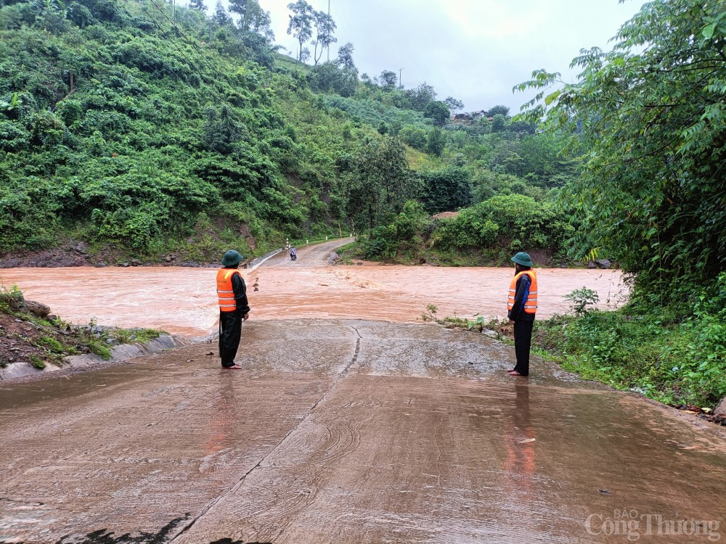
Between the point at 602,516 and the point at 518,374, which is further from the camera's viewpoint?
the point at 518,374

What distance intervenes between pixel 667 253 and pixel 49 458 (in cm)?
954

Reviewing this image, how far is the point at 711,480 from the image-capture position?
264 centimetres

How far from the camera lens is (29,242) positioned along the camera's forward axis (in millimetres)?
25703

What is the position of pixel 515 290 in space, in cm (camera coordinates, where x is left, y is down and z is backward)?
(-217, 26, -604)

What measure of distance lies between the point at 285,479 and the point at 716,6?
25.0 feet

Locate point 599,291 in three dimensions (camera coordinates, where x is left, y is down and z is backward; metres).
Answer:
(-10.89, 0.92, -19.47)

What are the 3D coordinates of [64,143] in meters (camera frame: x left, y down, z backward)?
(21.26, -9.14, -30.16)

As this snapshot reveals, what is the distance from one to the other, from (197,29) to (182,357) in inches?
2785

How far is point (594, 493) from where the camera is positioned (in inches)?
94.2

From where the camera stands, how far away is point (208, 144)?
117 feet

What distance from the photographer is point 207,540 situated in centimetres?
189

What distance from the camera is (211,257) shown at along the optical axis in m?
30.1

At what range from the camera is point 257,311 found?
1269 cm

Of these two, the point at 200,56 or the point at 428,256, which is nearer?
the point at 428,256

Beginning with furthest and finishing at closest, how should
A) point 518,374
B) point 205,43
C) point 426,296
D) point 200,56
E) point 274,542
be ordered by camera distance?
point 205,43
point 200,56
point 426,296
point 518,374
point 274,542

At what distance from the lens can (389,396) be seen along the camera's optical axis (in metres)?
4.45

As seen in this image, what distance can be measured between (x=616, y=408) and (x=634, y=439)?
1014mm

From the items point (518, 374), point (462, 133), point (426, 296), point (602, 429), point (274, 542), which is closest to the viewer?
point (274, 542)

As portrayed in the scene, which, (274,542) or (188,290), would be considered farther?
(188,290)

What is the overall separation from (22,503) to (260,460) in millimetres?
1213

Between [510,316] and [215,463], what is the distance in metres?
4.60

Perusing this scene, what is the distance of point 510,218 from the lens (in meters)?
33.5
